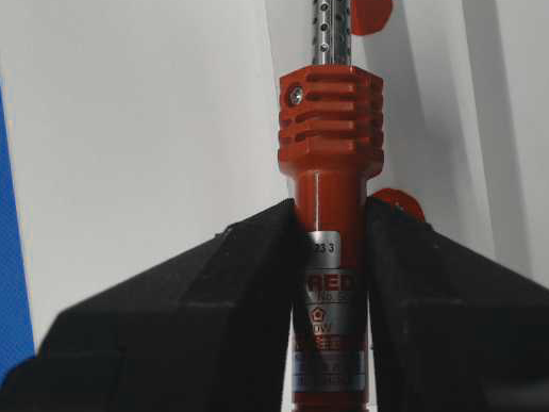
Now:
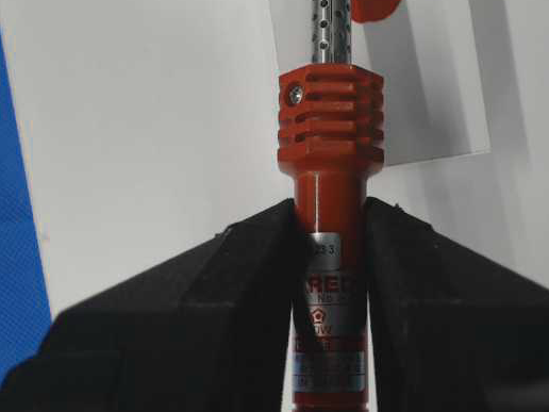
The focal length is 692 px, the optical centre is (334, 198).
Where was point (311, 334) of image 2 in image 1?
moved
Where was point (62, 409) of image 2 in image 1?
on the gripper
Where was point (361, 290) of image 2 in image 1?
moved
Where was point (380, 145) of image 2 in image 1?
on the gripper
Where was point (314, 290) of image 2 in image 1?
moved
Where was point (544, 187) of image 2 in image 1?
out of view
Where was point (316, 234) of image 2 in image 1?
moved
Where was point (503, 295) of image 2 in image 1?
on the gripper
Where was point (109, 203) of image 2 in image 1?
hidden
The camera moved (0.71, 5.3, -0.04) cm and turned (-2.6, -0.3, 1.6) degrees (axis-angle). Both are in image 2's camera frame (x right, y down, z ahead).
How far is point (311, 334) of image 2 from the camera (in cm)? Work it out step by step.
In image 1: it moved, so can't triangulate
Estimated depth ≈ 14.3 cm
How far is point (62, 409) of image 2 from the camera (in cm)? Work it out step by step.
In image 1: it moves with the camera, so can't triangulate
Estimated depth ≈ 6.5 cm
